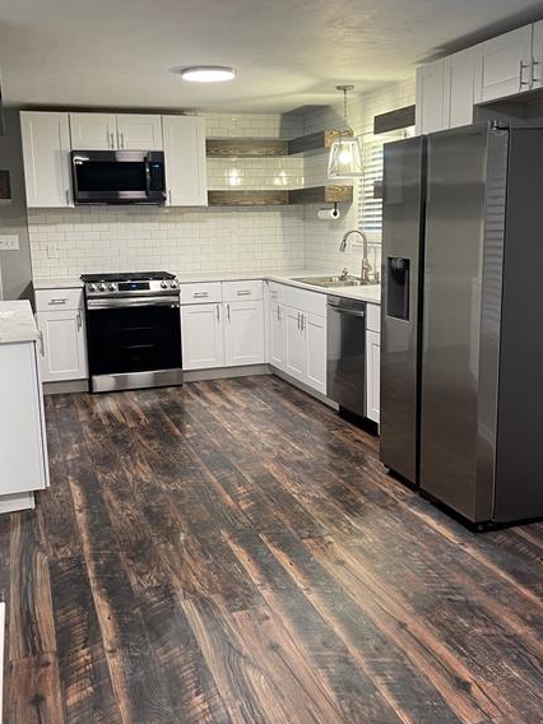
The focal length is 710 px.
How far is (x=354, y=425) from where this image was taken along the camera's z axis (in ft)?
16.1

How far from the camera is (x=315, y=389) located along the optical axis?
214 inches

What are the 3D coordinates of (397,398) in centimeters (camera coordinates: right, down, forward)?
(67, 19, 380)

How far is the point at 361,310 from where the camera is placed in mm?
4589

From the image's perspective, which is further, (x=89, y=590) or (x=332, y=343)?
(x=332, y=343)

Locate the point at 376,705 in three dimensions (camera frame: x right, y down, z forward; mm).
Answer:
(314, 1024, 2163)

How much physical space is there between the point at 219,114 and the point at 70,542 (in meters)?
4.49

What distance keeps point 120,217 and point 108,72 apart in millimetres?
2030

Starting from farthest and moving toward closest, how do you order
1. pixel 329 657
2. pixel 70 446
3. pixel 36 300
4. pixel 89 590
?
pixel 36 300 > pixel 70 446 > pixel 89 590 > pixel 329 657

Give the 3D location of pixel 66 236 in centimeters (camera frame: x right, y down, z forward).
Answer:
(-181, -111, 628)

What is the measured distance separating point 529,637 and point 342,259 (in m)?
4.14

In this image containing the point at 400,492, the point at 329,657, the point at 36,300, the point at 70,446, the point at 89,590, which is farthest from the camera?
the point at 36,300

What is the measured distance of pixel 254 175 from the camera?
670cm

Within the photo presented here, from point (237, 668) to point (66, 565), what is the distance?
3.44 feet

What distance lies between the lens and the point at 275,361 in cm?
623

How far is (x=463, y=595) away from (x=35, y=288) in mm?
4192

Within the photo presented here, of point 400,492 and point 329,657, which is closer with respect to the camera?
point 329,657

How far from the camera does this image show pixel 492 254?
3.03 m

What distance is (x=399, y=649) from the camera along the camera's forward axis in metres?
2.43

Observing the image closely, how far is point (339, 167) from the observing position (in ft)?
16.4

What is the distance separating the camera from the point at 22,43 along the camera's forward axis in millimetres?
3697

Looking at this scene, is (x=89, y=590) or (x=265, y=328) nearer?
(x=89, y=590)

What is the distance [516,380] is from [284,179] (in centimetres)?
417
